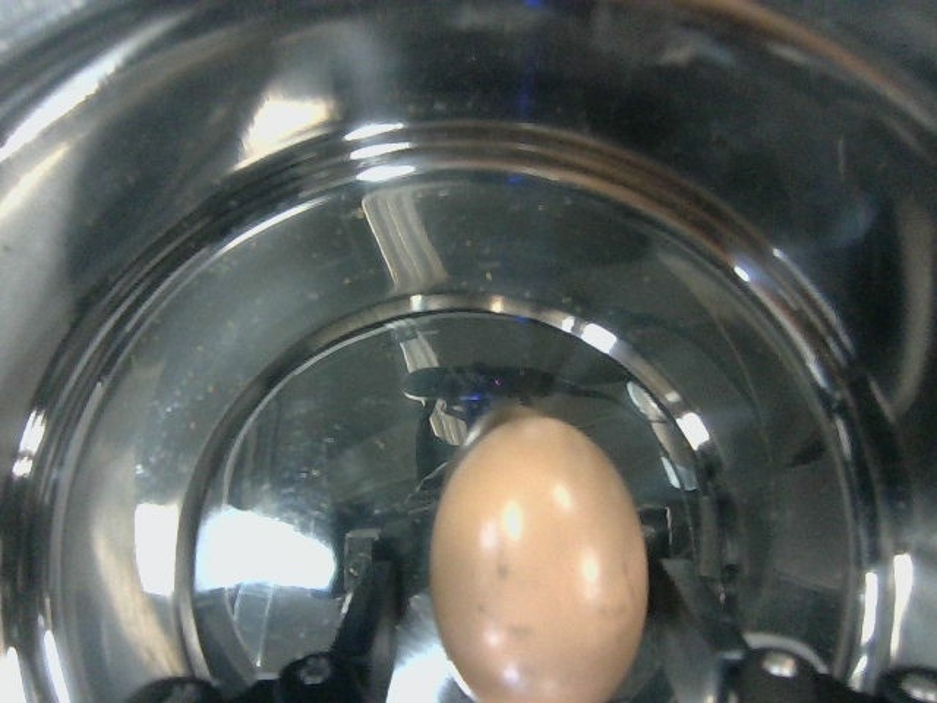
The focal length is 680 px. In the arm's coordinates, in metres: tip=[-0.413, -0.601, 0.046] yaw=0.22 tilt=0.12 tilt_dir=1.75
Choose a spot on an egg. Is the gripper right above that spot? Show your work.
Egg: at (540, 564)
Where the gripper would land: (524, 597)
Offset right in the image: about 0.001 m
Offset up in the image: about 0.015 m
Image right, in the arm's axes = (cos(yaw), sin(yaw)) = (cos(0.22), sin(0.22)) = (0.976, 0.218)
Image up, in the arm's axes = (-sin(yaw), cos(yaw)) = (-0.218, 0.976)
Move = offset right * image right + offset up * image up = 0.001 * (0.976, 0.218) + 0.015 * (-0.218, 0.976) = (-0.002, 0.015) m
New position = tip + move = (-0.413, -0.601) + (-0.002, 0.015) = (-0.415, -0.586) m
Length of the move = sqrt((-0.002)^2 + 0.015^2) = 0.015 m
Lined up (within 0.02 m)? 0.015 < 0.02, so yes
